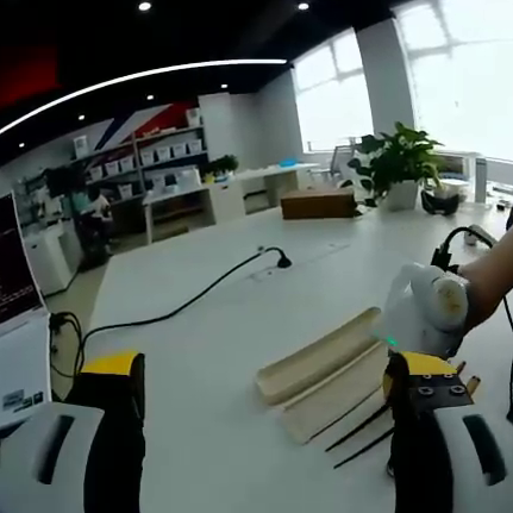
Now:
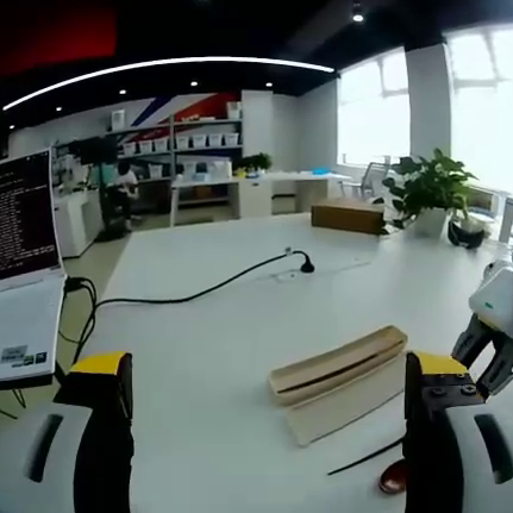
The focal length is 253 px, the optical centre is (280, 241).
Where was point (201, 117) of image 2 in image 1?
[162, 129]
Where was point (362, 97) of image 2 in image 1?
[318, 83]
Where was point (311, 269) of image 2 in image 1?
[287, 264]
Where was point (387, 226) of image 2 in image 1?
[359, 207]
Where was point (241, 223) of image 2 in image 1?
[215, 228]
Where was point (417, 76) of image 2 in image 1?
[370, 54]
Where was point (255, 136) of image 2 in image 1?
[218, 139]
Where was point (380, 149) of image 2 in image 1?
[343, 131]
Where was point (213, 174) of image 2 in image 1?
[182, 184]
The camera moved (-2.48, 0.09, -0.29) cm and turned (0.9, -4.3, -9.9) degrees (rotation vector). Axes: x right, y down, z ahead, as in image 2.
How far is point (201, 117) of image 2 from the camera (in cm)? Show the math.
Match in image 1: (162, 129)
Lens distortion: too large to triangulate
Depth by eye ≈ 535.6 cm
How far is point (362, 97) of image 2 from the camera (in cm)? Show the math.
Match in image 1: (318, 83)
Lens distortion: too large to triangulate
Depth by eye ≈ 375.5 cm
